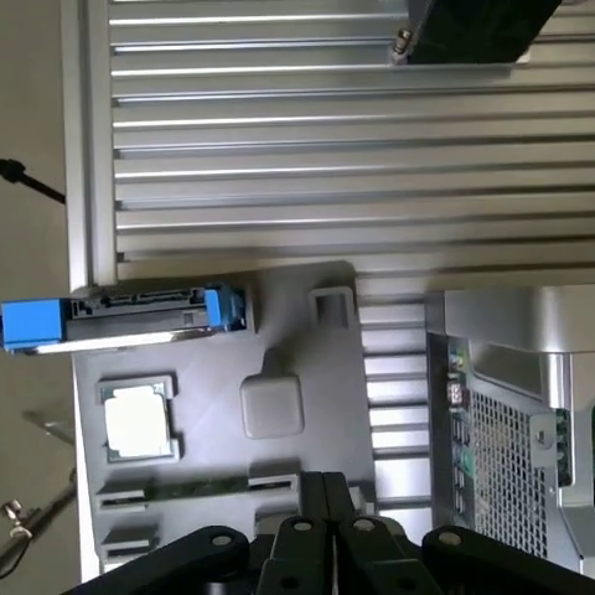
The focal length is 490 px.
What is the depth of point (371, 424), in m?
0.376
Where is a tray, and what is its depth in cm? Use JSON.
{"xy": [280, 329], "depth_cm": 37.1}
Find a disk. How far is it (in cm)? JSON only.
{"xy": [132, 317], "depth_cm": 22.0}
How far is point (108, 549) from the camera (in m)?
0.349
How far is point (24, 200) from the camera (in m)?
1.227
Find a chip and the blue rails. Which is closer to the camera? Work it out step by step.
Chip: pixel (138, 420), depth ≈ 35.5 cm
Blue rails: pixel (32, 324), depth ≈ 21.5 cm
Comparison: 21.5 < 35.5
Closer: blue rails
